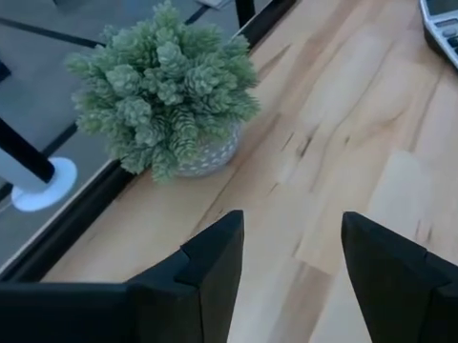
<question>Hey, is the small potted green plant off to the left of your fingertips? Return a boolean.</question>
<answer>True</answer>
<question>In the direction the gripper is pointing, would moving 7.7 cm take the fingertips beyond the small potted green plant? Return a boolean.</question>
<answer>False</answer>
